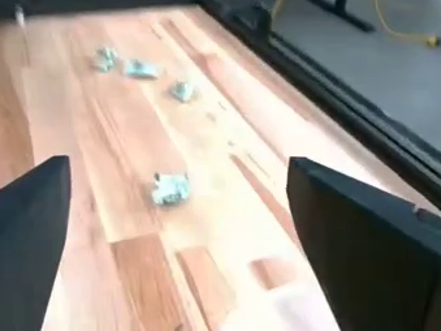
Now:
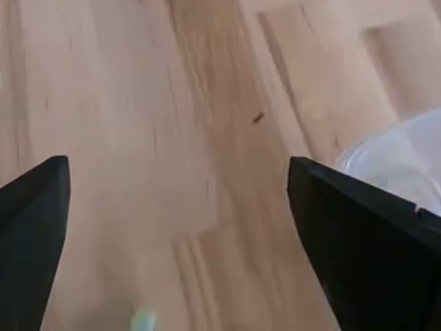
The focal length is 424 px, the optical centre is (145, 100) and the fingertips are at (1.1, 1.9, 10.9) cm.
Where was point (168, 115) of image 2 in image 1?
[110, 327]
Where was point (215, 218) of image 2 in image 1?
out of view
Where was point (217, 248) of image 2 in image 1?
out of view
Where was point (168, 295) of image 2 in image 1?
out of view
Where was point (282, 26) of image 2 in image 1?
[194, 261]
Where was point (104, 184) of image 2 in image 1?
out of view
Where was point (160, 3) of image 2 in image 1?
[107, 248]
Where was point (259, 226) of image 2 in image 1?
out of view
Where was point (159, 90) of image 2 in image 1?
[104, 309]
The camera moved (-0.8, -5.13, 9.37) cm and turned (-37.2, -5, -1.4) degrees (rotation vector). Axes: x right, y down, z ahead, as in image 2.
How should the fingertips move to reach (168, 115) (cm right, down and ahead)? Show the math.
Same point in image 1: (110, 327)
Lens distortion: small
With the camera's turn undone = (110, 327) rotated by (37.2, 5, 1.4) degrees = (148, 32)
Shift in y = 32 - 115 = -83 px
Pixels from centre = 32 - 100 = -68 px
Depth = (focal length * move down - pixels from centre * move ahead) / shift = (424 * (-5.13) - (-68) * 9.37) / (-83) = (-2175.12 - (-637.16)) / (-83) = -1537.96 / (-83) = 18.5 cm
Right of the camera = (x - centre x) * depth / focal length = (168 - 145) * 18.5 / 424 = 1.0 cm
Down from the camera = (y - centre y) * depth / focal length = (115 - 100) * 18.5 / 424 = 0.7 cm
Offset = (right, down, depth) - fingertips = (1.0, 0.7, 18.5) - (1.1, 1.9, 10.9) = (-0.1, -1.2, 7.6) cm
Between the fingers? no
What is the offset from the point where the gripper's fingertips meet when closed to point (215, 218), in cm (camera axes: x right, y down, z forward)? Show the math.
Same point in image 1: out of view, so can't triangulate
Depth by eye ≈ 17.9 cm
Right of the camera = (x - centre x) * depth / focal length = (215 - 145) * 17.9 / 424 = 3.0 cm
Down from the camera = (y - centre y) * depth / focal length = (218 - 100) * 17.9 / 424 = 5.0 cm
Offset = (right, down, depth) - fingertips = (3.0, 5.0, 17.9) - (1.1, 1.9, 10.9) = (1.9, 3.1, 7.0) cm
Between the fingers? no
